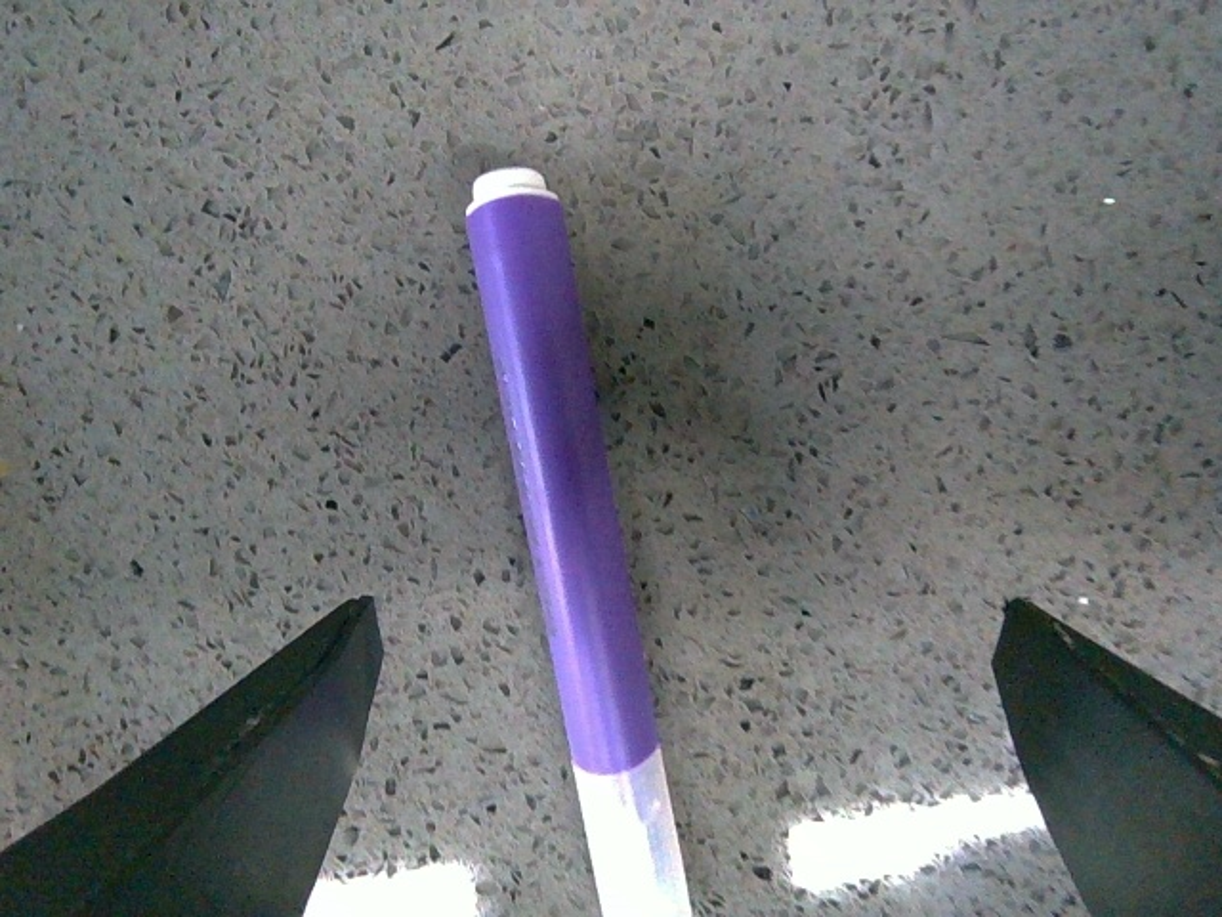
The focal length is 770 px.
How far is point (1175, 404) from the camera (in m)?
0.13
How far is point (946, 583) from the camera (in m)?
0.14
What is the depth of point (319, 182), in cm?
13.2
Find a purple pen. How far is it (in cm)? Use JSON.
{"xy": [516, 218], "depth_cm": 11.8}
